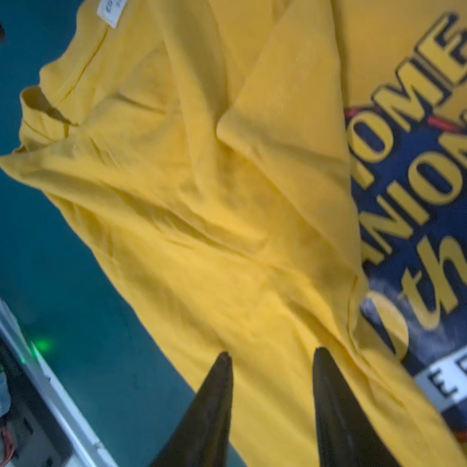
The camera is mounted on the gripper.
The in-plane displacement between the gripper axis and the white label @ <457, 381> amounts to 8.9 cm to the right and 2.9 cm down.
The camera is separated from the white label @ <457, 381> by 12.0 cm.
